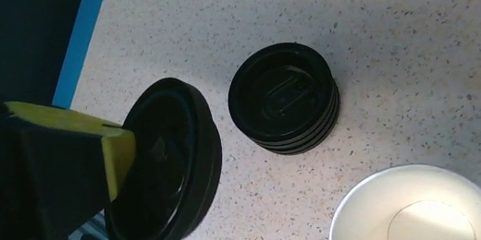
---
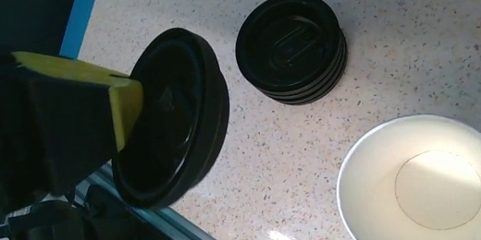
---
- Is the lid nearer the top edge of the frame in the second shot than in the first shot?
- Yes.
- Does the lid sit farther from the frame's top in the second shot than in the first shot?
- No.
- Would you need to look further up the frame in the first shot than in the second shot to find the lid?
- No.
